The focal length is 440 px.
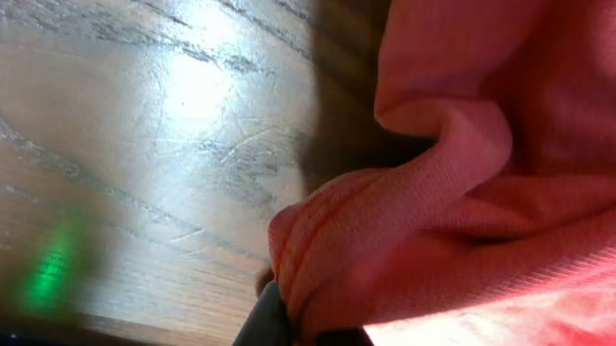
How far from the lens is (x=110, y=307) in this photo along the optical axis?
0.642 ft

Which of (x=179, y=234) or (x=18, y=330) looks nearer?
(x=179, y=234)

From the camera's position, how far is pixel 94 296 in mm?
187

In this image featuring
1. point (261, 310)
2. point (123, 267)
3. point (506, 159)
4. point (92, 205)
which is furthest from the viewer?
point (123, 267)

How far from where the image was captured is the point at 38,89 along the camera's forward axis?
0.101 metres

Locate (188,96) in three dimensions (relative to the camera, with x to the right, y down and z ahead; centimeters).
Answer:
(-2.9, -1.9, 10.6)

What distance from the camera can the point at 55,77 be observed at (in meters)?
0.099

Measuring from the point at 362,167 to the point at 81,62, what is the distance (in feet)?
0.259

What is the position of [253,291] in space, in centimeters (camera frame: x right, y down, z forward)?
(-2.4, 5.1, 19.0)

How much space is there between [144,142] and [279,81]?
0.137 feet

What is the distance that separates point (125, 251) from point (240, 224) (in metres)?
0.045

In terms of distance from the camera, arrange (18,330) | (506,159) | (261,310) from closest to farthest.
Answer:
(261,310) → (506,159) → (18,330)

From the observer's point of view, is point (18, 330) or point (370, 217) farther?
point (18, 330)

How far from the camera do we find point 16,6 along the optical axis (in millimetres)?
85

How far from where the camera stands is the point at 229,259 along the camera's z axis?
0.168 meters

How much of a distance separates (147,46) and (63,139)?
40 millimetres

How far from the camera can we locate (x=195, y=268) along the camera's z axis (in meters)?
0.172

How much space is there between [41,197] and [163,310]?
0.088 meters

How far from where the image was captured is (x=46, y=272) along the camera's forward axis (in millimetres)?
168

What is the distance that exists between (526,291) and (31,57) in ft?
0.386

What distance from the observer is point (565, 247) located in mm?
91

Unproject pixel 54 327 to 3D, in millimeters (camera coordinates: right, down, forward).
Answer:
(-121, 74, 209)
